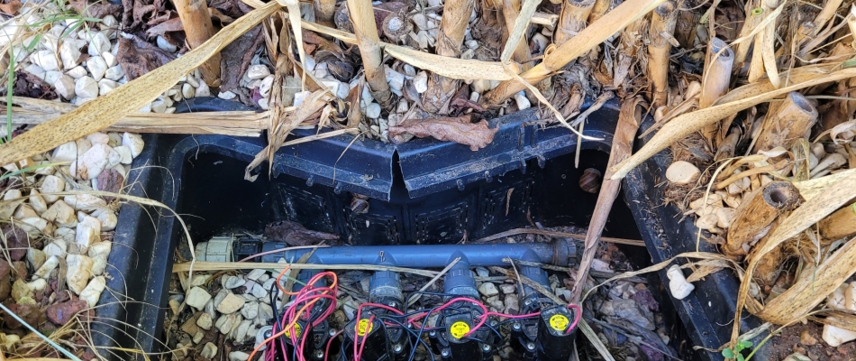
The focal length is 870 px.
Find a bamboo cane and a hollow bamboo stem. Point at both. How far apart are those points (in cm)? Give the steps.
Bamboo cane: at (608, 189), depth ≈ 87.7 cm
Hollow bamboo stem: at (760, 215), depth ≈ 73.2 cm
Gap across the image ≈ 9.9 cm
Depth gap = 87.7 - 73.2 = 14.5 cm
Straight-line distance = √(gap across the image² + depth gap²) = √(9.9² + 14.5²) = 17.6 cm
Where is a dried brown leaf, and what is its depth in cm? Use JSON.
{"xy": [449, 130], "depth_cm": 86.5}
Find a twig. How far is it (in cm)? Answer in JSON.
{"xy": [557, 236], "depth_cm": 101.9}
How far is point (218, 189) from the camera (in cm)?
95.3
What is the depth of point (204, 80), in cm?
89.7
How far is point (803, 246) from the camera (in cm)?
74.9
